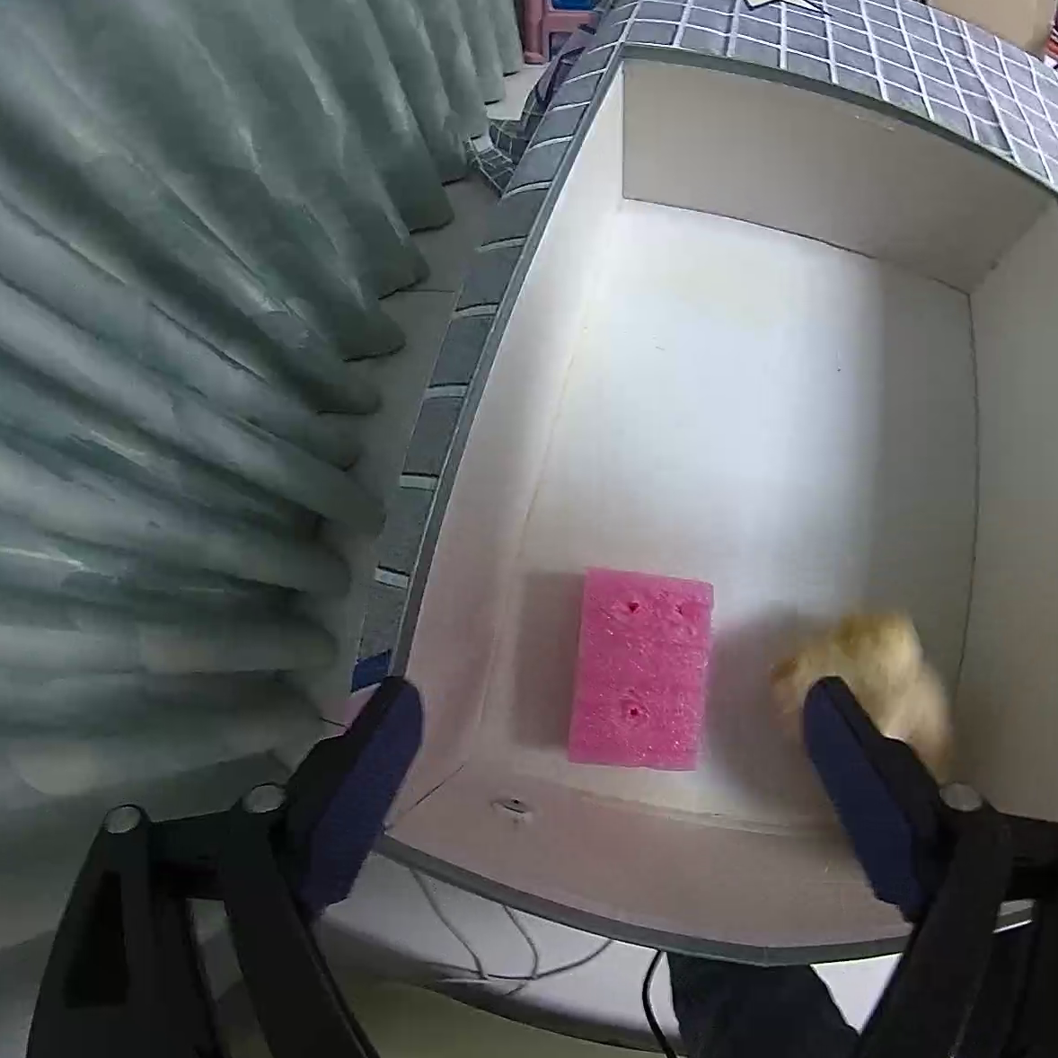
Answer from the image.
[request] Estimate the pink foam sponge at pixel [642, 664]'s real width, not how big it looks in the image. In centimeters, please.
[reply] approx. 4.5cm
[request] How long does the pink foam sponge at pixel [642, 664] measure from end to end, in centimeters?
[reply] approx. 6.7cm
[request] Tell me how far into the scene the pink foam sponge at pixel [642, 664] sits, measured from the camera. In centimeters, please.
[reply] approx. 18.5cm
